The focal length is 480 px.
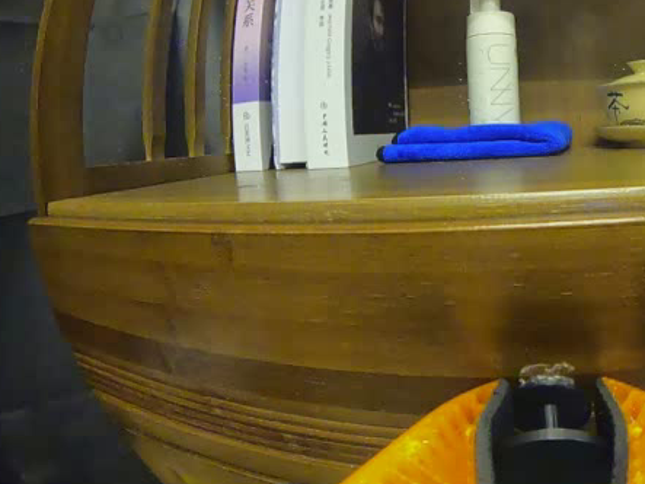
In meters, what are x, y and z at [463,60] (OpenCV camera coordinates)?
(0.135, -0.216, 0.448)

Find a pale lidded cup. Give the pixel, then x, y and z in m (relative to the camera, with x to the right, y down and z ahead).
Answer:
(642,104), at (0.238, -0.122, 0.289)

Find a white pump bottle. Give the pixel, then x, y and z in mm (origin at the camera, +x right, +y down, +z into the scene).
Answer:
(492, 50), at (129, -181, 343)

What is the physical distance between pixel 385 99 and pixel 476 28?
110 millimetres

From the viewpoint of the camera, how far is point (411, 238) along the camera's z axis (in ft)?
0.48

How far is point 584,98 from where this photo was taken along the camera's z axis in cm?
40.5

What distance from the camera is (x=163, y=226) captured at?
19.9cm

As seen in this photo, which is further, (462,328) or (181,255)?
(181,255)

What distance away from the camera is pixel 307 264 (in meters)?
0.17

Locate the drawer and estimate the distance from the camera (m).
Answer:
(421,322), 0.153 m

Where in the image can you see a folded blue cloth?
(478, 140)

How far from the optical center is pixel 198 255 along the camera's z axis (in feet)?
0.62

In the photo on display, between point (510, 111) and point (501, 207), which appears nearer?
point (501, 207)

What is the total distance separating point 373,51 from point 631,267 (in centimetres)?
33.4

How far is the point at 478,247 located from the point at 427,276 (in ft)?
0.07

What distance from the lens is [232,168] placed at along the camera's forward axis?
0.42 meters

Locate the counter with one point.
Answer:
(625,178)

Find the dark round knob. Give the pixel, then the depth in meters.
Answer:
(549, 446), 0.108 meters

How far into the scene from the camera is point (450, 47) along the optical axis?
0.45 metres

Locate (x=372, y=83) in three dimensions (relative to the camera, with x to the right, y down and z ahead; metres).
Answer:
(0.035, -0.151, 0.385)

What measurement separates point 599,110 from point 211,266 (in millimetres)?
415

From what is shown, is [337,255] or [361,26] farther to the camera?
[361,26]

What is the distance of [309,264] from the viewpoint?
0.545 ft
